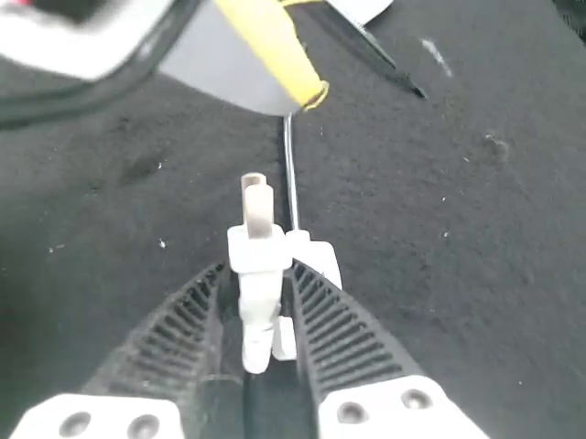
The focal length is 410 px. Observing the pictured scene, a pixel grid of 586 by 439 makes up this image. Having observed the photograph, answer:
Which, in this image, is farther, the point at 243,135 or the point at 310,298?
the point at 243,135

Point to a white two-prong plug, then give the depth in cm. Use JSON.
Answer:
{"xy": [256, 246], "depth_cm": 11.6}

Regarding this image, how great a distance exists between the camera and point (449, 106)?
0.28 meters

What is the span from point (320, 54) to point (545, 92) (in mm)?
192

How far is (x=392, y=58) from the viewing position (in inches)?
11.14

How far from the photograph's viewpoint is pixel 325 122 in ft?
0.80

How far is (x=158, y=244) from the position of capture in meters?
0.19

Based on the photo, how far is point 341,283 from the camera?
209mm

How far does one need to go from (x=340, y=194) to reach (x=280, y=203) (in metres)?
0.04

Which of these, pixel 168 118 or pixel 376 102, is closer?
pixel 168 118

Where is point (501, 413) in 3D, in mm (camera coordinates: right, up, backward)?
(107, -101, -209)

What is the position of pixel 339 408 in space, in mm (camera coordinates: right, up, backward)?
(9, -35, -74)

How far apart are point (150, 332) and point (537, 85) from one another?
0.35 meters

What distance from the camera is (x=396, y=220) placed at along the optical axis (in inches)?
9.20

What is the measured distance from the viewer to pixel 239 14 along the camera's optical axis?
0.216 ft

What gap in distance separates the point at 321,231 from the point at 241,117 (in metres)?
0.08

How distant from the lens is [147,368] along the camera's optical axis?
83 mm

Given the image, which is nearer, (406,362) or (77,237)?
(406,362)

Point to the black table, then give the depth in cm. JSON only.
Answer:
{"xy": [476, 229], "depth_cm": 25.0}
